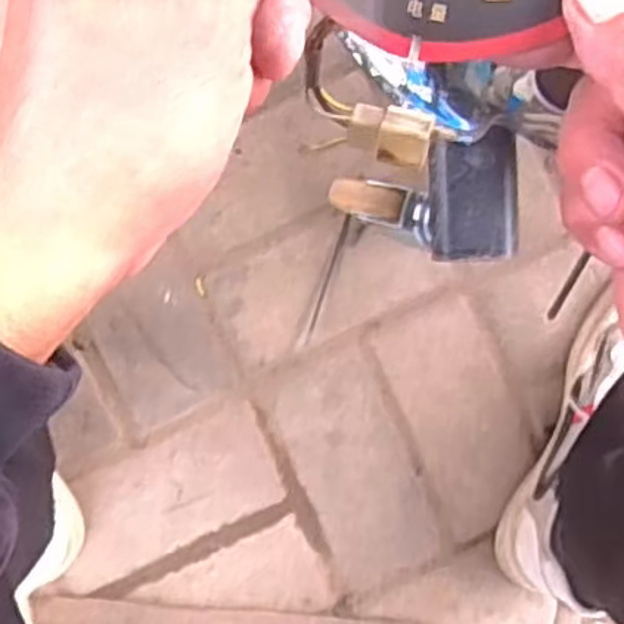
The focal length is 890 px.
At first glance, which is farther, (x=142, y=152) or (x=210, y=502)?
(x=210, y=502)

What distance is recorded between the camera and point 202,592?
751mm

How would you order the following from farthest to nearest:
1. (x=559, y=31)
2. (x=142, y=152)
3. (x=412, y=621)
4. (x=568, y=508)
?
(x=412, y=621)
(x=568, y=508)
(x=559, y=31)
(x=142, y=152)

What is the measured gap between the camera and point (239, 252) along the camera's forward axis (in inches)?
28.27

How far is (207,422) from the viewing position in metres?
0.73

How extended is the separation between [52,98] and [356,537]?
61.2 centimetres

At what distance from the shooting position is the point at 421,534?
763 mm

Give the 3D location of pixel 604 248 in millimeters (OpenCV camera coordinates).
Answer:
(90, -20, 275)

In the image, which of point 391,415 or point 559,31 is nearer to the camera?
point 559,31

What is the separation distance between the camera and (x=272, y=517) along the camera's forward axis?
0.75 m

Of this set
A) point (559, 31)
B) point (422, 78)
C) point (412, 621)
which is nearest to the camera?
point (559, 31)

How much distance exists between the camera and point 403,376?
74.3 cm

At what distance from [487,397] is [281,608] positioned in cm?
24.5

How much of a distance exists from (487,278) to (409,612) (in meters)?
0.29

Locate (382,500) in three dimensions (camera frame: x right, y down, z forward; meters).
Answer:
(0.058, 0.155, 0.755)

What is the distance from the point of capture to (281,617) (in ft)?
2.48

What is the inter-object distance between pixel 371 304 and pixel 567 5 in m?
0.50

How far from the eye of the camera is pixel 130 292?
0.71 metres

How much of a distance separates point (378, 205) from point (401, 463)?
0.728 feet

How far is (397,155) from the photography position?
12.91 inches

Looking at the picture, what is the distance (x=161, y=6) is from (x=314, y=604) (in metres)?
0.64

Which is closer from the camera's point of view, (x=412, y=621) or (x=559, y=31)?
(x=559, y=31)

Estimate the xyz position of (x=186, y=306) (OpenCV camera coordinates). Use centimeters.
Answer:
(-10.1, -0.5, 71.8)
